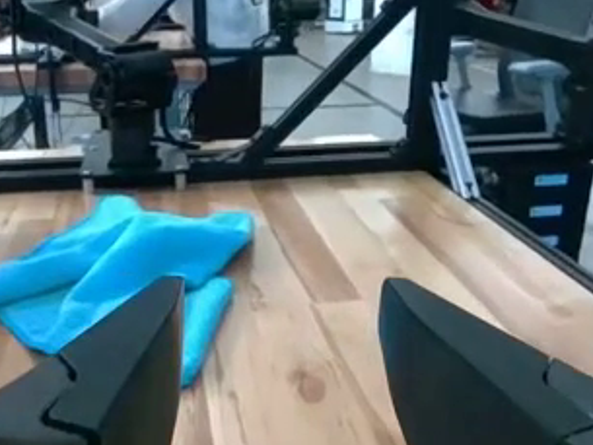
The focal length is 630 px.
Which is at a greater distance from the camera, pixel 590,142 or pixel 424,440? Answer in a sentence. -> The farther one is pixel 590,142.
I'd like to know the distance between pixel 590,43 and pixel 424,440. Round it. Answer in a sentence. -> It's about 87 cm.
Does the gap between the lens and pixel 245,274 exceed 40 cm? -> Yes
Please report the distance between the lens and pixel 590,43. Round it. Answer in a sentence. -> Pixel 590,43 sits about 84 cm away.
Camera-to-pixel 228,175 range? Round it. Answer in a sentence. -> It's roughly 78 cm from the lens.
Taking 120 cm as the threshold, is pixel 277,311 beyond it from the camera? -> No
